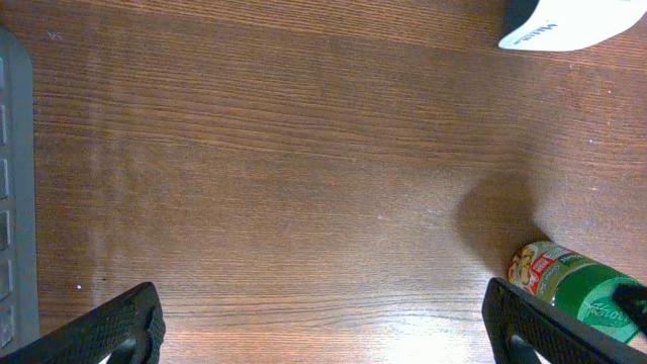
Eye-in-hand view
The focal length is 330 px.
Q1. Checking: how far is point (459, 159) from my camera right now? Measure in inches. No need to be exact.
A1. 12

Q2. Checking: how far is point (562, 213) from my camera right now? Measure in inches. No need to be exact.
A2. 13

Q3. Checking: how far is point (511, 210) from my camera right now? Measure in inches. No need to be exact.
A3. 13

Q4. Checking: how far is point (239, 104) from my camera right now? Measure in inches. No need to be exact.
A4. 11

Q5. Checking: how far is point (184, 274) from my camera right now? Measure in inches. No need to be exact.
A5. 12

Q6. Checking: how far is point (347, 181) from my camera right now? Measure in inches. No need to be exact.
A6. 12

